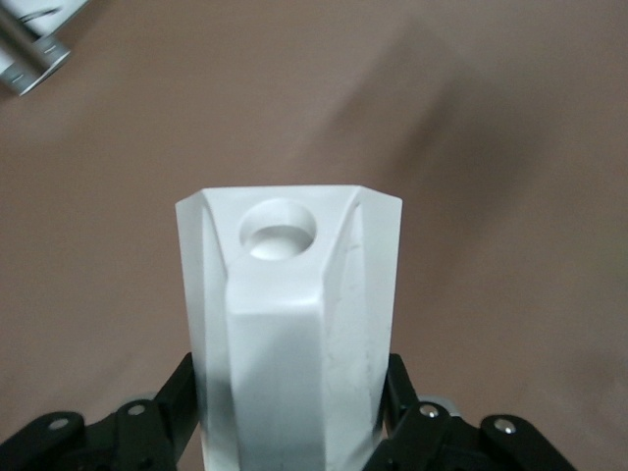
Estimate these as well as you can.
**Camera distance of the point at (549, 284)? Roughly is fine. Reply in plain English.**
That's 58 centimeters.

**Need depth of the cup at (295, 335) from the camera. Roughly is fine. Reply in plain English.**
The cup at (295, 335) sits about 10 centimeters away.

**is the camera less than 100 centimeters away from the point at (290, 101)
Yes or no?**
yes

